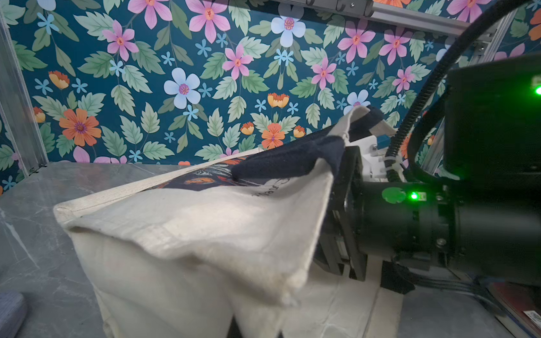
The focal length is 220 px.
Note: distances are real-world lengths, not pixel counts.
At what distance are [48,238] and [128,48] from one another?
0.386 meters

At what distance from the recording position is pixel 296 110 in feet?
2.028

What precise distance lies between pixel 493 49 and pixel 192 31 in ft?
2.635

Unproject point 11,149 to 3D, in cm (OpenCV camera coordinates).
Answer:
(-57.9, -4.1, 44.5)

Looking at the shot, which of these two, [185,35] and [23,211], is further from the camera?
[185,35]

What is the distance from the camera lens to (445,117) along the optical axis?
0.444 feet

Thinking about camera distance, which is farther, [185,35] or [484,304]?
[185,35]

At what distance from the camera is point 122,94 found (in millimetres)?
495

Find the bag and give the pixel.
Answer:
[193, 233]

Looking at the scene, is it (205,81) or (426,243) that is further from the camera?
(205,81)

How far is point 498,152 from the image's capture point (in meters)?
0.121

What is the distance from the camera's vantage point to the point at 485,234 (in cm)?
13.0

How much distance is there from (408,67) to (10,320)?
0.887 metres

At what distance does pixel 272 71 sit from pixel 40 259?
1.810ft

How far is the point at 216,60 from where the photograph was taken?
0.519 meters

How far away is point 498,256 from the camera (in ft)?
0.420

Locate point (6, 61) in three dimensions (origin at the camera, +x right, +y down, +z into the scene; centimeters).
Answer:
(-54.2, -20.9, 41.2)

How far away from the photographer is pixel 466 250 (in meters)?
0.135
